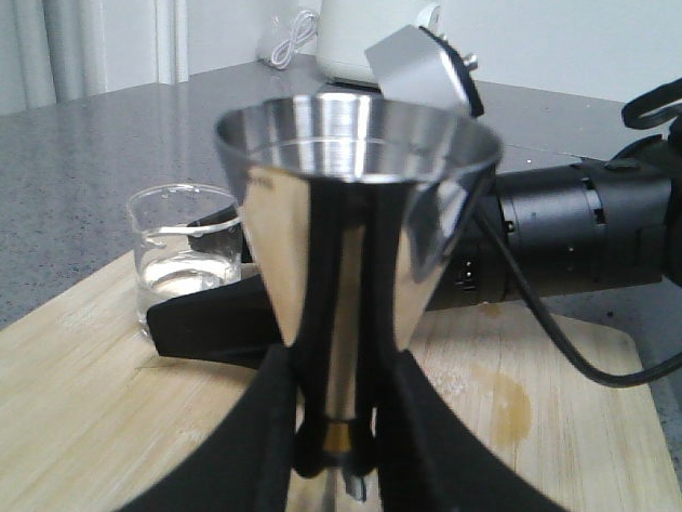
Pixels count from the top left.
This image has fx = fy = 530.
As for the spot at [248, 407] and the spot at [436, 293], the farther away is the spot at [436, 293].
As for the spot at [36, 271] and the spot at [418, 53], the farther away is the spot at [36, 271].
As for the spot at [567, 52] and the spot at [201, 406], the farther away is the spot at [567, 52].
Between the spot at [248, 407] and the spot at [36, 271], the distance is 29 centimetres.
Looking through the camera, the spot at [348, 80] is about 94 centimetres away.
Between the spot at [436, 293] and the spot at [348, 80], the distance is 80 centimetres.
